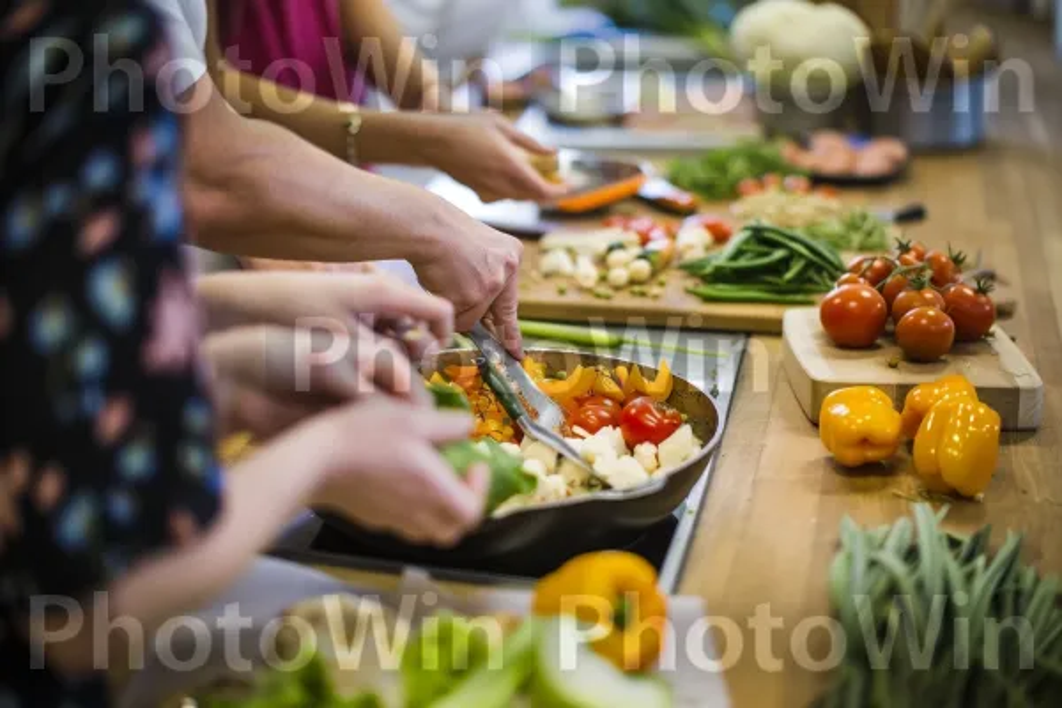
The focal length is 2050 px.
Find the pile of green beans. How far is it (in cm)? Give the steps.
Pixel: (767, 268)
Edges: (684, 269), (843, 264)
Apparent size = sqrt((843 - 684)**2 + (269 - 264)**2) = 159 px
Physical size ~ 15.7 cm
Distance from the camera = focal length * physical size / apparent size = 2050 * 15.7 / 159 = 202.4 cm
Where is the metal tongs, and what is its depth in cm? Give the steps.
Pixel: (521, 393)
Edges: (471, 331), (606, 485)
Apparent size = sqrt((606 - 471)**2 + (485 - 331)**2) = 205 px
Physical size ~ 16.3 cm
Distance from the camera = focal length * physical size / apparent size = 2050 * 16.3 / 205 = 163.0 cm
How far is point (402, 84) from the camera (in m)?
2.318
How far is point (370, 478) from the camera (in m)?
1.272
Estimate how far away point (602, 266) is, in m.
2.092
